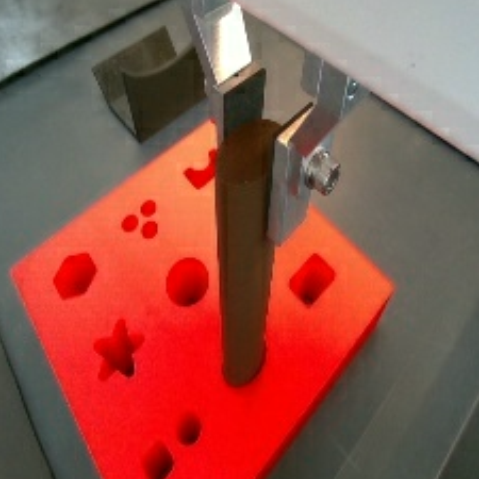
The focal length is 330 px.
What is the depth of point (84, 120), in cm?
44.9
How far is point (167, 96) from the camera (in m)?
0.419
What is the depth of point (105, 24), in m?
0.544
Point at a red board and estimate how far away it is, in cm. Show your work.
Pixel: (122, 301)
Endpoints: (73, 222), (291, 440)
Apparent size = √((291 − 73)² + (440 − 222)²) = 308 px
True size ≈ 23.2 cm
Depth = focal length × true size / apparent size = 330 × 23.2 / 308 = 24.9 cm
